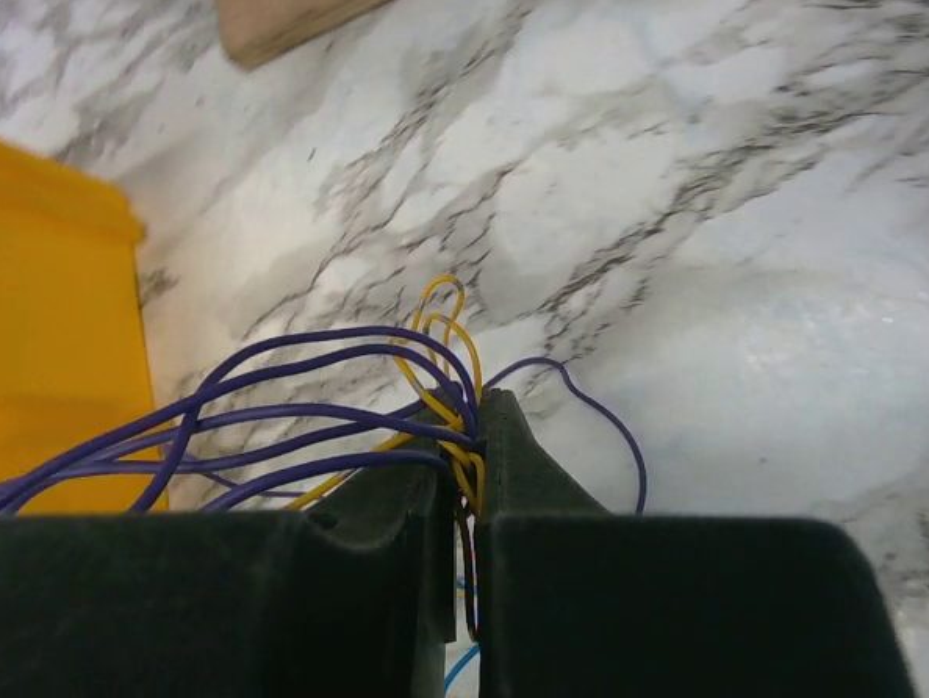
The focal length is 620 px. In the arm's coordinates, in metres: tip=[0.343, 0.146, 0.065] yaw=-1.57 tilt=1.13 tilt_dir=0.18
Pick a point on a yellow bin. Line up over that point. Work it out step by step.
Yellow bin: at (72, 377)
Going straight down, the gripper lands at: (537, 420)
Offset right in the picture ≈ -0.158 m
Offset up in the picture ≈ 0.017 m
Picture right, in the arm's axes = (cos(yaw), sin(yaw)) = (cos(-1.57), sin(-1.57)) = (0.001, -1.000)
Picture up, in the arm's axes = (-sin(yaw), cos(yaw)) = (1.000, 0.001)
Move = offset right × picture right + offset up × picture up = -0.158 × (0.001, -1.000) + 0.017 × (1.000, 0.001) = (0.017, 0.158) m
New position = tip + move = (0.343, 0.146) + (0.017, 0.158) = (0.360, 0.304) m
Distance to move = √(0.017² + 0.158²) = 0.159 m
Already lined up (within 0.02 m)? 0.159 ≥ 0.02, so no
